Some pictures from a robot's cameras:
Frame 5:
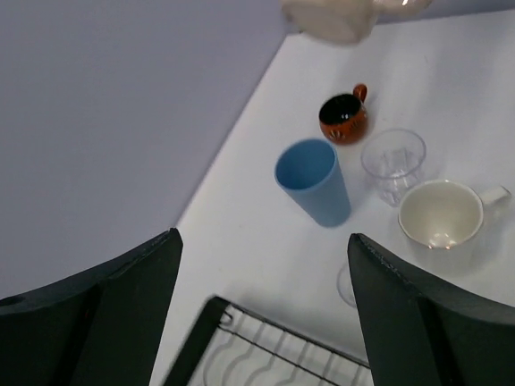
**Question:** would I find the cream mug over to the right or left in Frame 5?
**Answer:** Right.

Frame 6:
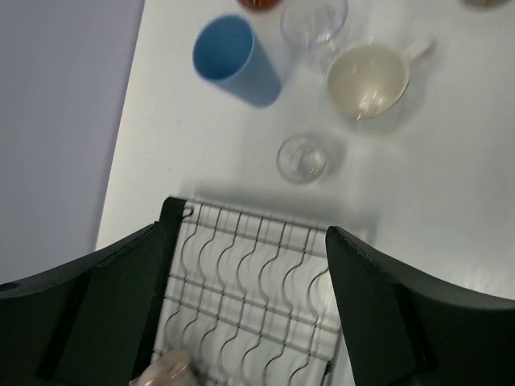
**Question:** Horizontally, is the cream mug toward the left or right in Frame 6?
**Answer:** Right.

